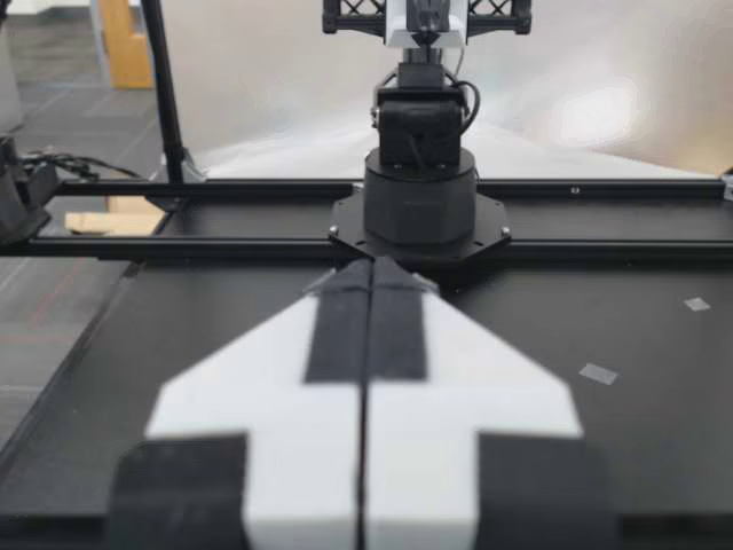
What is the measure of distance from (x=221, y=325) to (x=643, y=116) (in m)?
0.661

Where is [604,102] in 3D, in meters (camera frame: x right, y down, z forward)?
(0.334, -0.254, 1.010)

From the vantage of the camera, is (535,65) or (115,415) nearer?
(115,415)

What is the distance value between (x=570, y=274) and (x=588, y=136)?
1.117 ft

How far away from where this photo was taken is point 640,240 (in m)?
0.805

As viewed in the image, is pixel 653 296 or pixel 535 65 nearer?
pixel 653 296

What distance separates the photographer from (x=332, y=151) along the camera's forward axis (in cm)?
99.9

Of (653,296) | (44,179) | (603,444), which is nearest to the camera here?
(603,444)

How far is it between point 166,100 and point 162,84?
21 millimetres

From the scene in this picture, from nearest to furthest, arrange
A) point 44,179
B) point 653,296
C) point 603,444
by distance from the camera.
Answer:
point 603,444, point 653,296, point 44,179

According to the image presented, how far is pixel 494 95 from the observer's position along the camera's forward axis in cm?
104.0

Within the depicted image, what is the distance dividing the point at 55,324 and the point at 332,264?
294mm

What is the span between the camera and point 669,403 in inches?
23.20

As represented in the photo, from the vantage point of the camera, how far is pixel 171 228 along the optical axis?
0.905m

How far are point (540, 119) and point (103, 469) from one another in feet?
2.522

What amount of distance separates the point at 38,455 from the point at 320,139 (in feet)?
1.928

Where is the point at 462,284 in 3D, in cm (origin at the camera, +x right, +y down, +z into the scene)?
(10.4, -0.1, 76.7)

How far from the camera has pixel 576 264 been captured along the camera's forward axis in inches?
31.55

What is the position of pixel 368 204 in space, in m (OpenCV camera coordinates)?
(0.006, -0.088, 0.788)

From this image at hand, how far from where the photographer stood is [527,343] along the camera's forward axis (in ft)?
2.198

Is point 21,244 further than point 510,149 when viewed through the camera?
No

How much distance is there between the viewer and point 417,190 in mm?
734

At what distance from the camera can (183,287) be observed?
77.8 centimetres
